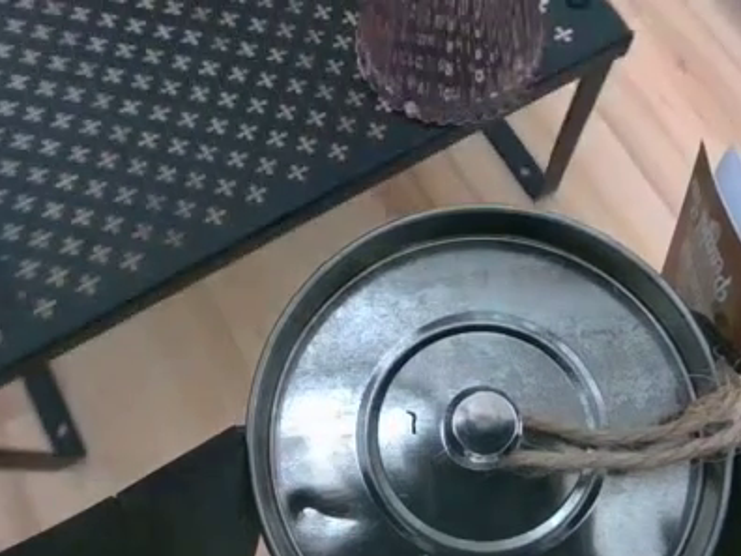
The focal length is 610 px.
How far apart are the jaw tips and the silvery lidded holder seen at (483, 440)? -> 0.6 inches
